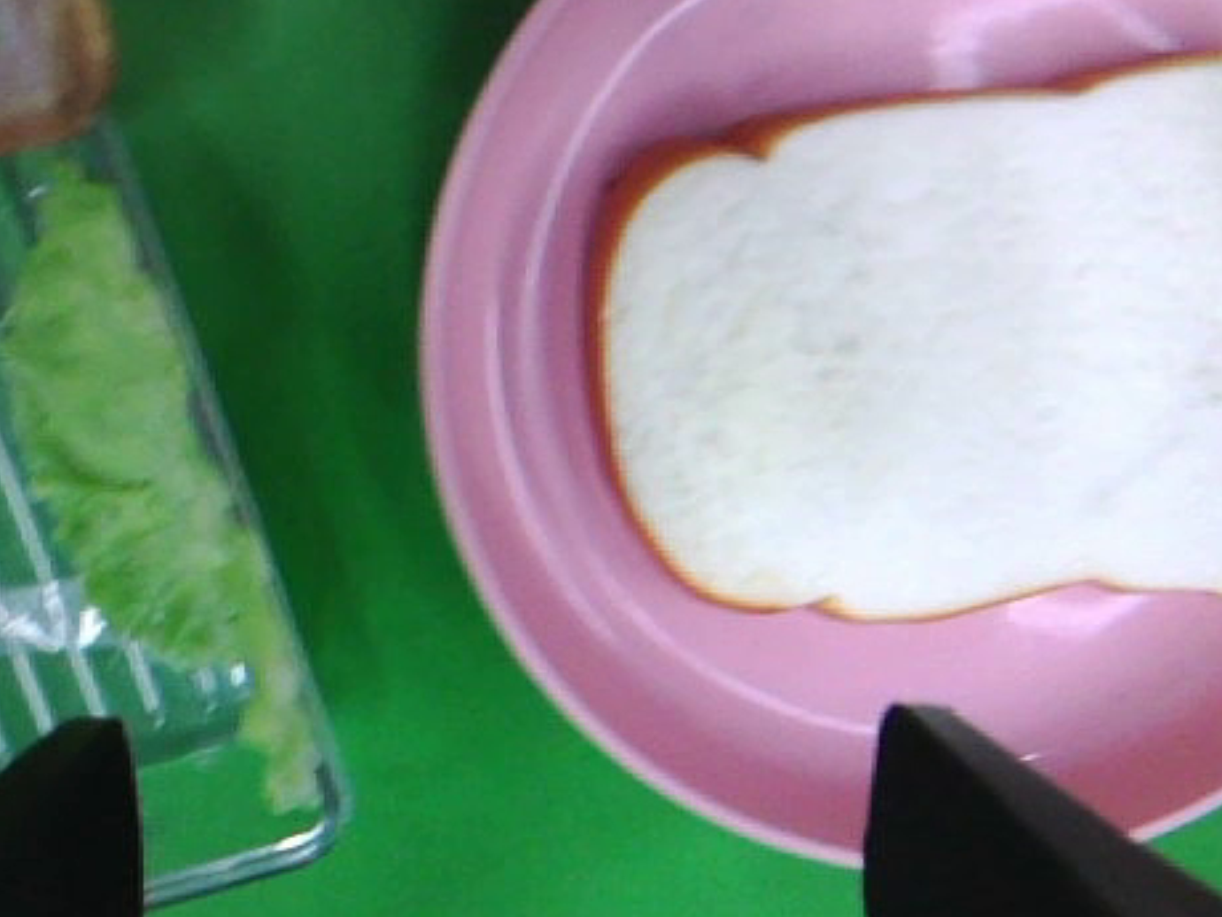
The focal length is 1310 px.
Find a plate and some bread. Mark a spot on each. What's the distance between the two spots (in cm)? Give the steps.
Plate: at (726, 1), depth ≈ 24.7 cm
Bread: at (933, 352), depth ≈ 24.6 cm
Gap in the image plane ≈ 7.6 cm
Depth gap = 24.7 − 24.6 = 0.1 cm
Straight-line distance = √(gap in the image plane² + depth gap²) = √(7.6² + 0.1²) = 7.6 cm
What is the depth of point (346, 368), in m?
0.265
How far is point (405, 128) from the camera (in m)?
0.257
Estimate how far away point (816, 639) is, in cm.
28.2
